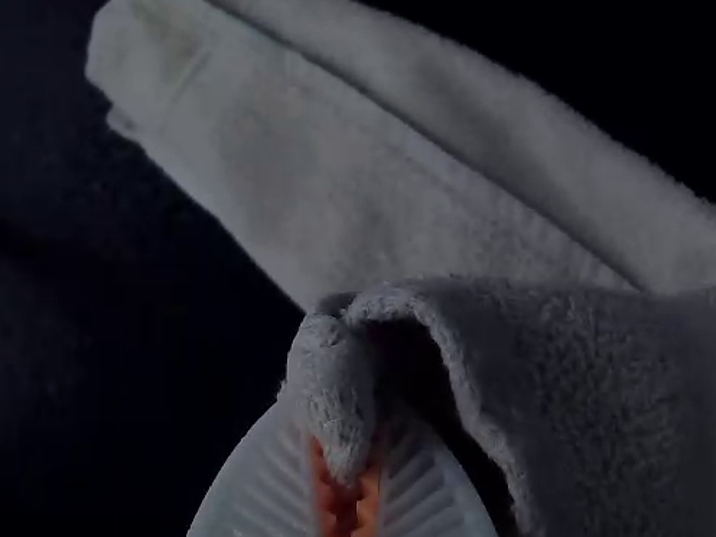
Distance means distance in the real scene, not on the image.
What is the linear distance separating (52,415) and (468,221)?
221 mm

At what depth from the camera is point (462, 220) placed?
24.6 cm

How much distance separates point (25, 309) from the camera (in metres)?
0.38

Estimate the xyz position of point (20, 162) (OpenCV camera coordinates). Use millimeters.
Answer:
(-188, -60, 408)

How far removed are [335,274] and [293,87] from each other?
7.5 cm

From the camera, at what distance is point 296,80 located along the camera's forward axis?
28.9 centimetres

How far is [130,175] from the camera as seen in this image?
1.151ft

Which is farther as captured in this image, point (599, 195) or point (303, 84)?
point (303, 84)

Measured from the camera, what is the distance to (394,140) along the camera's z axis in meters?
0.26

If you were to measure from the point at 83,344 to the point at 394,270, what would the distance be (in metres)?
0.17

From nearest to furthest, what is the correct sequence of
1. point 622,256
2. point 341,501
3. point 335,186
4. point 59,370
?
point 341,501 < point 622,256 < point 335,186 < point 59,370

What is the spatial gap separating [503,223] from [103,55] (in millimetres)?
212

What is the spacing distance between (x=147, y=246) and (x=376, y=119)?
124 mm

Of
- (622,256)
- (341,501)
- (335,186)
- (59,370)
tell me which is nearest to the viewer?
(341,501)

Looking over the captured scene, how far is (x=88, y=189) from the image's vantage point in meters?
0.37

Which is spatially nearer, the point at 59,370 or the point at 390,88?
the point at 390,88

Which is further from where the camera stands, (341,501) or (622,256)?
(622,256)

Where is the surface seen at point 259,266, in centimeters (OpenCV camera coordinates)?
(-3.7, -0.1, 29.7)

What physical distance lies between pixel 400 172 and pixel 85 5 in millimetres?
255

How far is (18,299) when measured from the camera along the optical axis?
38.1cm

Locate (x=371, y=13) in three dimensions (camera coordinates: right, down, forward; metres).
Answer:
(0.005, -0.093, 0.280)

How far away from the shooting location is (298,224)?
0.28 metres

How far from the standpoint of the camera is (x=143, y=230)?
33.7 centimetres
